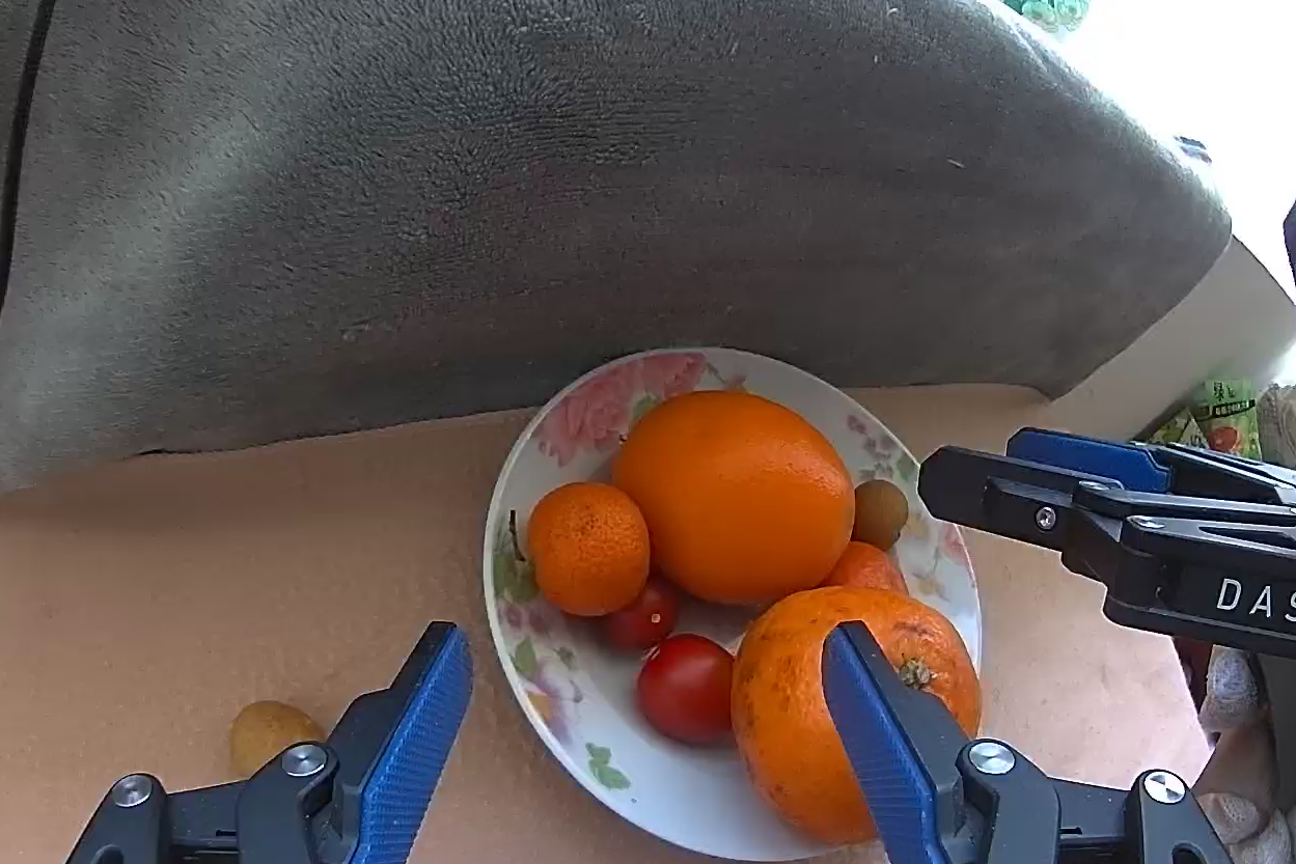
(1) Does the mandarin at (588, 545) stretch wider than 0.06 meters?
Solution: no
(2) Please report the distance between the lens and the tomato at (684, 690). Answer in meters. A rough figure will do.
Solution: 0.17 meters, roughly.
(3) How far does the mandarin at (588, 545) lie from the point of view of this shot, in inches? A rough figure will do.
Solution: Around 6 inches.
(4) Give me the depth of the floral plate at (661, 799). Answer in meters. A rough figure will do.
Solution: The camera is 0.15 meters from the floral plate at (661, 799).
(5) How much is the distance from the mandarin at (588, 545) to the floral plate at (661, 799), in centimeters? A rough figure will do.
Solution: It comes to 7 centimeters.
